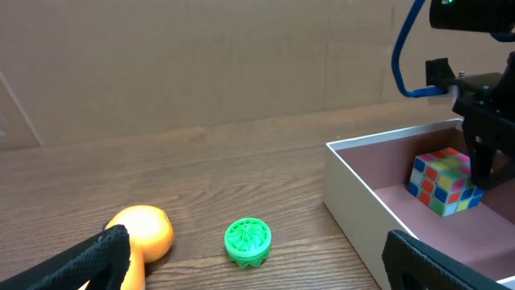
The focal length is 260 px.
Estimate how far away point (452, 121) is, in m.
0.334
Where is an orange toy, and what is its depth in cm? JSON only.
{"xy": [143, 218], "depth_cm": 27.1}
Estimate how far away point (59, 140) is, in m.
0.570
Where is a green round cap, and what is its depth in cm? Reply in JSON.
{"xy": [247, 234], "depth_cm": 28.4}
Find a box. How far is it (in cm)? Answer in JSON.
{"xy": [372, 205], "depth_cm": 23.3}
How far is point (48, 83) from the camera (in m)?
0.508
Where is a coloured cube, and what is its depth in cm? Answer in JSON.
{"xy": [440, 185], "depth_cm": 30.4}
